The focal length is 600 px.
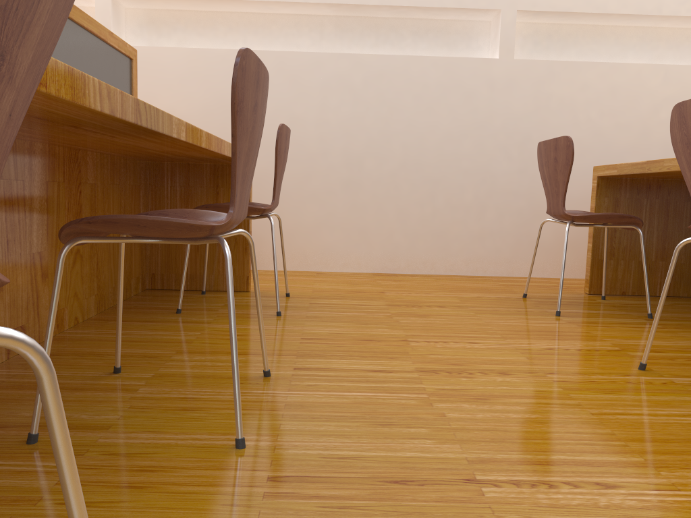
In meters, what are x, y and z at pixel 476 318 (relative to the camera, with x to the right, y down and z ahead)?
(0.48, 0.22, 2.22)

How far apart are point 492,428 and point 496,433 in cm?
2

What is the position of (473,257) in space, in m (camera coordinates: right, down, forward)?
(0.73, -0.01, 3.41)

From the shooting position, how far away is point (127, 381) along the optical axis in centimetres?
137

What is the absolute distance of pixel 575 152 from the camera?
335 centimetres

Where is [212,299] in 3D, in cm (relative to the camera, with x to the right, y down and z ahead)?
(-54, 17, 243)

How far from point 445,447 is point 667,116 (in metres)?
3.01

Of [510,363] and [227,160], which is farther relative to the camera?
[227,160]

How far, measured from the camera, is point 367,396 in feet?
4.33

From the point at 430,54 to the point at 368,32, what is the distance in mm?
389

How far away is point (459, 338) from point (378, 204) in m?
1.59

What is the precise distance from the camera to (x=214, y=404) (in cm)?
124

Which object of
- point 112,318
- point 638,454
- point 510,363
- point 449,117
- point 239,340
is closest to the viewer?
point 638,454

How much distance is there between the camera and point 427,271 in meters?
3.41

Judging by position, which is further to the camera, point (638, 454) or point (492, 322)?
point (492, 322)

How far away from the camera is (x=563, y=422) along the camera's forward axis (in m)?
1.20

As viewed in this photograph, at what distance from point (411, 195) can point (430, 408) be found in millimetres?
2217

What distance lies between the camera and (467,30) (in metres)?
3.48

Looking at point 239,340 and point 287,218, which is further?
point 287,218

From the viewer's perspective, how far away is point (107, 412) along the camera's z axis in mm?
1182

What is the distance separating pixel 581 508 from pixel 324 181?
2643 mm

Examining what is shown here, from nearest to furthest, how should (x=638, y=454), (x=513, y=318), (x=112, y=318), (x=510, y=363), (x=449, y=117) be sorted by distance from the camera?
(x=638, y=454)
(x=510, y=363)
(x=112, y=318)
(x=513, y=318)
(x=449, y=117)

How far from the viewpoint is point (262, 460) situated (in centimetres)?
99
